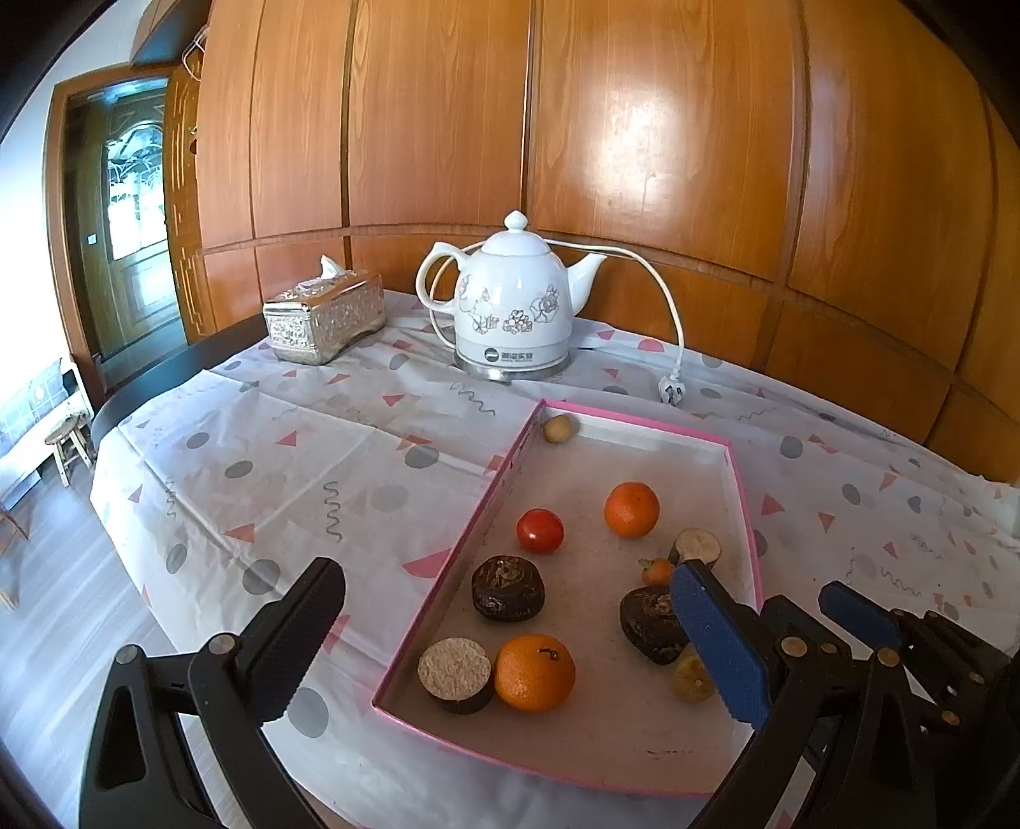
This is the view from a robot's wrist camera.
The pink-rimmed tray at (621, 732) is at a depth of 15.2 cm.
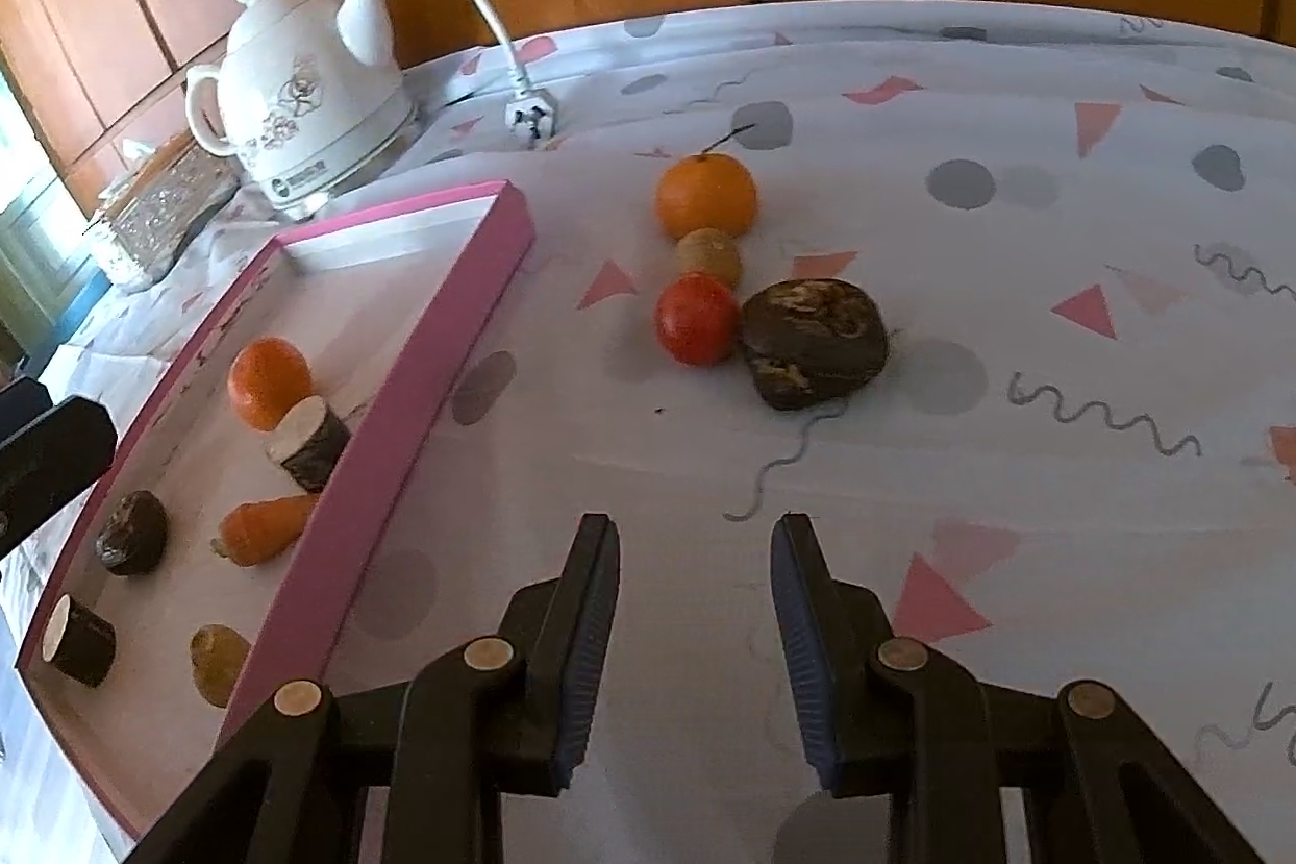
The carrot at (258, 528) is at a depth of 18.0 cm.
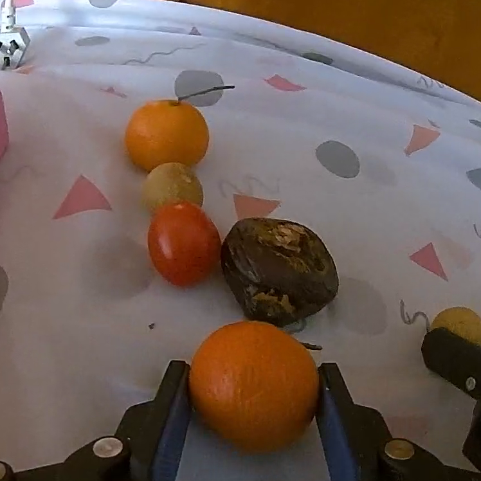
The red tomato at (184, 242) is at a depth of 13.5 cm.
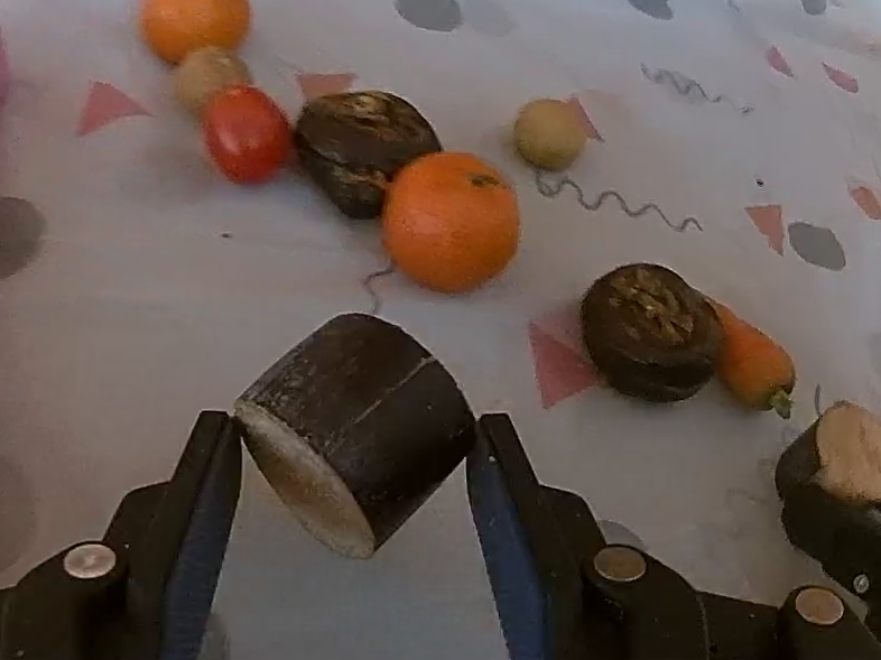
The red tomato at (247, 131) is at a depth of 19.8 cm.
